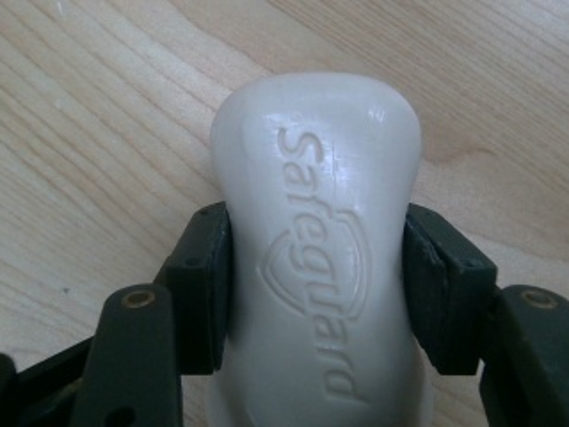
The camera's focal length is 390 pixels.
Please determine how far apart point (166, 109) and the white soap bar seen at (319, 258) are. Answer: 7.0 cm
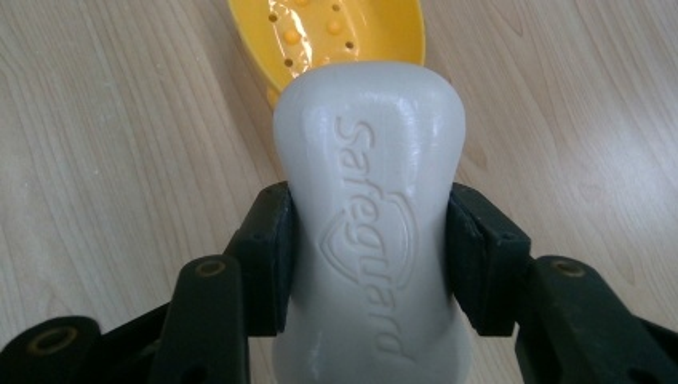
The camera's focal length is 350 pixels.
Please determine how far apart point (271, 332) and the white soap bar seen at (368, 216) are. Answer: 3.3 cm
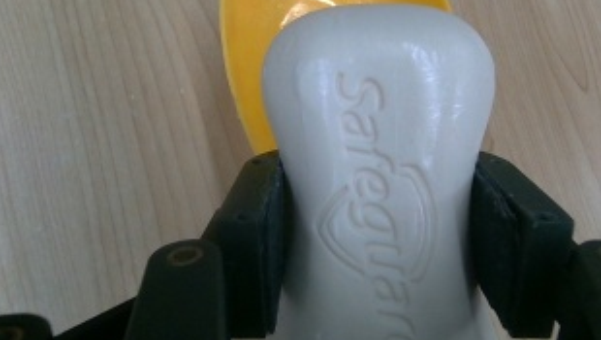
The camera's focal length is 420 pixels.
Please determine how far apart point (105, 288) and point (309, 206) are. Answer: 12.0 cm
